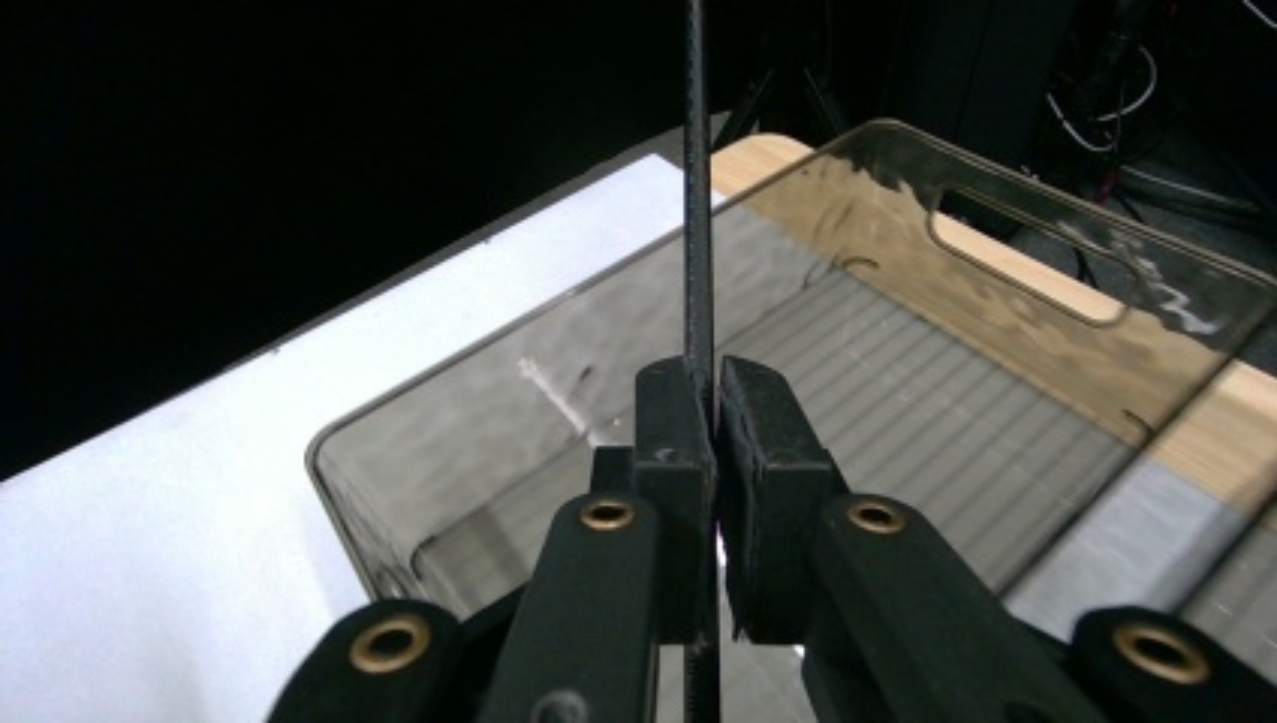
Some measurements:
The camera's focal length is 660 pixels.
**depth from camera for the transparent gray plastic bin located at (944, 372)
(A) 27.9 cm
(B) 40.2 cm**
(A) 27.9 cm

